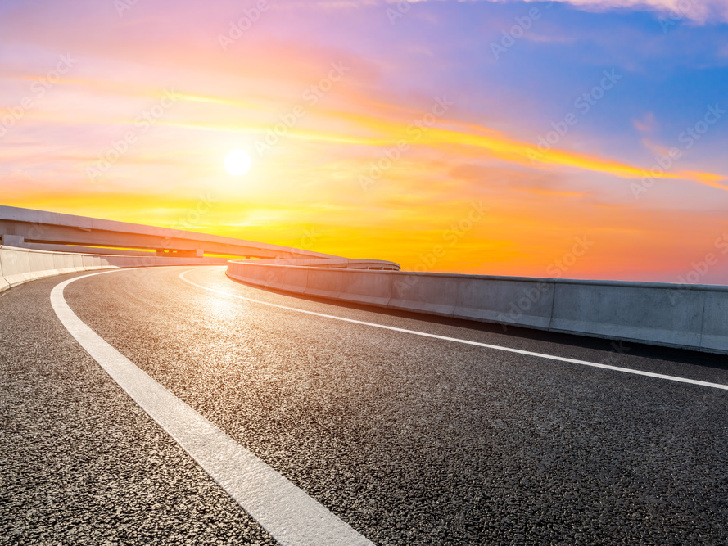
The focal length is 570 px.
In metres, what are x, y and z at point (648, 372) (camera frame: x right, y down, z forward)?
(3.18, 1.11, 6.48)

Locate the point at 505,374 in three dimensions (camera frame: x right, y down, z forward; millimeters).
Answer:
(1448, 1040, 5876)

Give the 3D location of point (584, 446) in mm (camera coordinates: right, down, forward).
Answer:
(1378, 1088, 3610)

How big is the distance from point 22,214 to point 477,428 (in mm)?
69901

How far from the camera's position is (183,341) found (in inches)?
285

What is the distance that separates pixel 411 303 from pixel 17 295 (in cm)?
878

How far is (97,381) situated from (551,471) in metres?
3.73

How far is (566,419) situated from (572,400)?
678 millimetres

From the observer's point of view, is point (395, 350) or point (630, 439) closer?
point (630, 439)

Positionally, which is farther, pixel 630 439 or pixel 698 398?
pixel 698 398

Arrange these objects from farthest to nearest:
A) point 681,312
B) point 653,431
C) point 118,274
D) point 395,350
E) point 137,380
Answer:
point 118,274 > point 681,312 > point 395,350 > point 137,380 > point 653,431

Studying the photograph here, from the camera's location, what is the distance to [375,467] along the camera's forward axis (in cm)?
305

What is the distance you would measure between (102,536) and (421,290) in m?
11.5

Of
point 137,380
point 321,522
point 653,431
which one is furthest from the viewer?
point 137,380

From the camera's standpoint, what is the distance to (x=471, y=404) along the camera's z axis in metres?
4.54

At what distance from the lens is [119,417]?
3.82 m

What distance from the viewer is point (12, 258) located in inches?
676

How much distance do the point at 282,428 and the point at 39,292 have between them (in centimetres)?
1201

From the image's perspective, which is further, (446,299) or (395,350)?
(446,299)

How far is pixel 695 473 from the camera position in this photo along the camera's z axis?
324 cm

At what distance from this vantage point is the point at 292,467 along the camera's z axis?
3.01 m

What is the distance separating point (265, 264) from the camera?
22.9 metres

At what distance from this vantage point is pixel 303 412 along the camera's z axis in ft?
13.6
